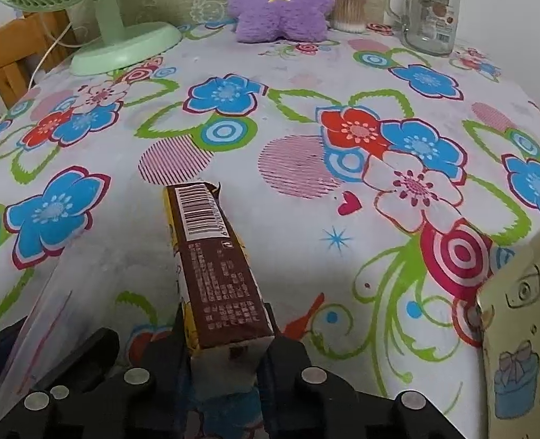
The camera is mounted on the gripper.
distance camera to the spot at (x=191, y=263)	3.8 in
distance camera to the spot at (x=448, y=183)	7.7 in
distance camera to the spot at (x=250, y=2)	13.4 in
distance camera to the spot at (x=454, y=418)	4.1 in
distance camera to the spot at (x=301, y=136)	9.0 in
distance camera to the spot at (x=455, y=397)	4.4 in
